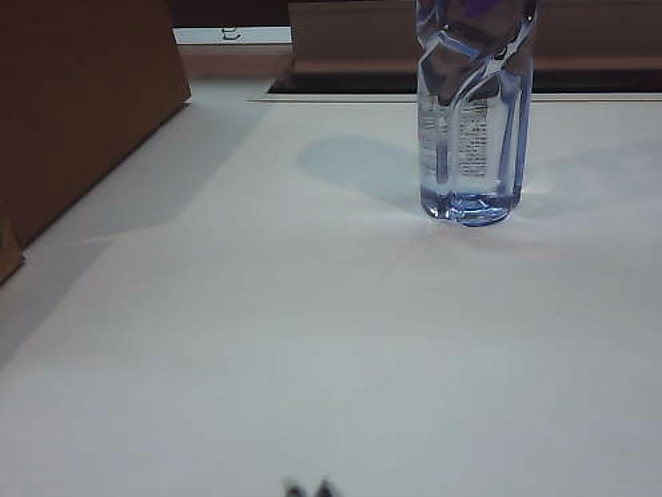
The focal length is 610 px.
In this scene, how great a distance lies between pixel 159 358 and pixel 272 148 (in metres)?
0.221

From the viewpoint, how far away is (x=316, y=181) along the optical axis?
0.424 meters

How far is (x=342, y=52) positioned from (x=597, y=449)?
0.479 meters

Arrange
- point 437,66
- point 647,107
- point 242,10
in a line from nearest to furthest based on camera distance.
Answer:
point 437,66 < point 647,107 < point 242,10

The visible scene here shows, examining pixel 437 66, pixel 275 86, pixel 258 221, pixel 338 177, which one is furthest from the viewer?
pixel 275 86

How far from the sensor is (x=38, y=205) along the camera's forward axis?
0.393 m

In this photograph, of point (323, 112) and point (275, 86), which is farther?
point (275, 86)

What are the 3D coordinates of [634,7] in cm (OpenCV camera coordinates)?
(27.1, -21.5, 53.1)

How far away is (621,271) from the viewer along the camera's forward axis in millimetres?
311

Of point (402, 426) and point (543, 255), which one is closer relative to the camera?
point (402, 426)

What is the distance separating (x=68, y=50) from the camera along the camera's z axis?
1.344ft

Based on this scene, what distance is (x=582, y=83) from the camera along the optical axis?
0.516 metres

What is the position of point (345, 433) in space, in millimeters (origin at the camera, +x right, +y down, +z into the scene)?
(6, 76, 249)

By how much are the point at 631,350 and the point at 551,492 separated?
0.281 feet

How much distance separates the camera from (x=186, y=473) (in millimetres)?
242

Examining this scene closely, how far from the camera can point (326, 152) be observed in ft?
1.500

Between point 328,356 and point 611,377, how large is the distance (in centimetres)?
12.6

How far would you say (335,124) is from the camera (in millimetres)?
496

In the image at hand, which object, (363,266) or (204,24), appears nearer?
(363,266)

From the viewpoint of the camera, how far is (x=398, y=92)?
54.1 cm

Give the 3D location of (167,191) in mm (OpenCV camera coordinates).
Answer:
(-113, -39, 432)

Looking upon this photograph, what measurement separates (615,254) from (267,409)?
20.3cm

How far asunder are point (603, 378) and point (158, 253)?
0.254m
